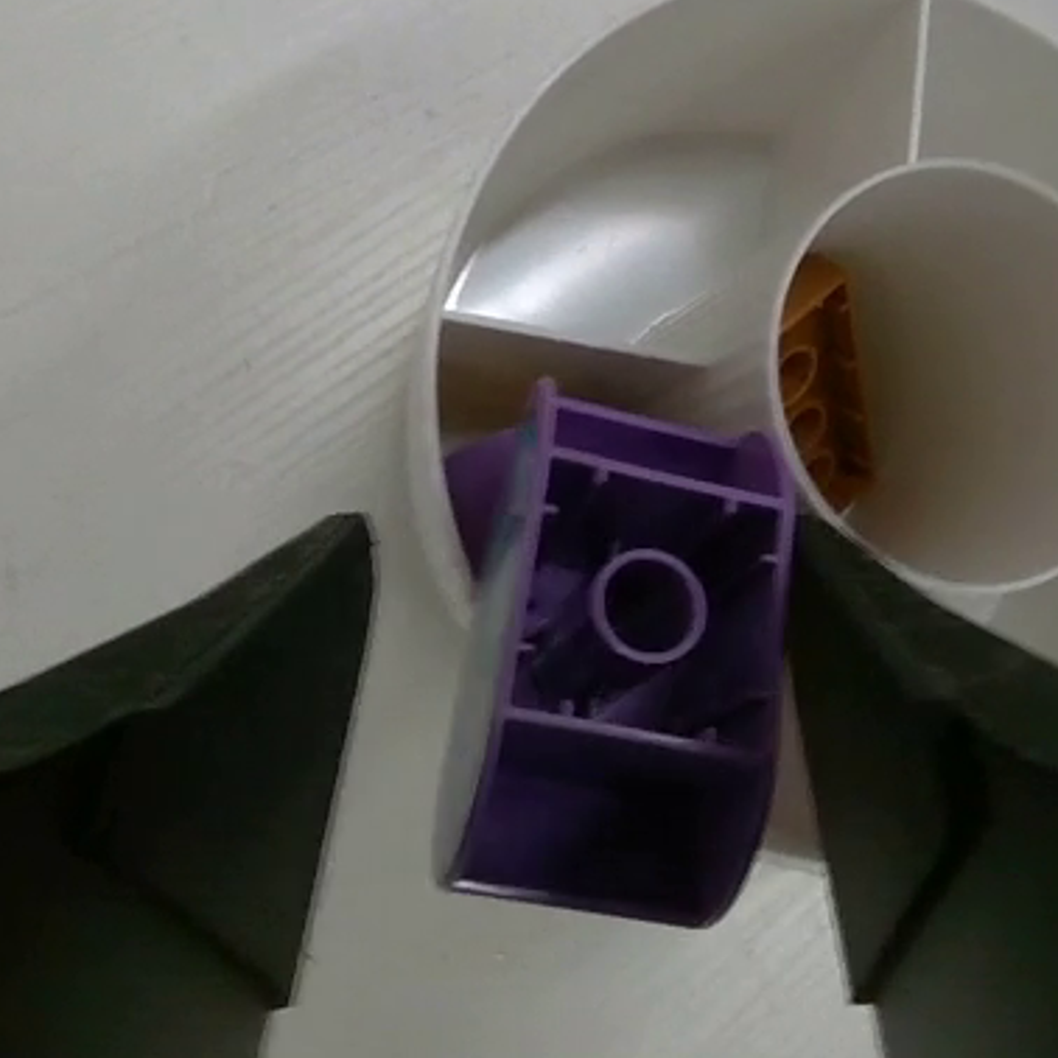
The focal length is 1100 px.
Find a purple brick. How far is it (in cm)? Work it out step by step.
Pixel: (614, 737)
Opposite edges: (589, 909), (625, 412)
Size in the image = √((625 - 589)² + (909 - 412)²) = 498 px
Physical size ≈ 5.8 cm
Distance from the camera = focal length · physical size / size in the image = 1100 · 5.8 / 498 = 12.8 cm
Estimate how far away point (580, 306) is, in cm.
25.8
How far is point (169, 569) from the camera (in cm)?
23.4
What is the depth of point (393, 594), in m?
0.245
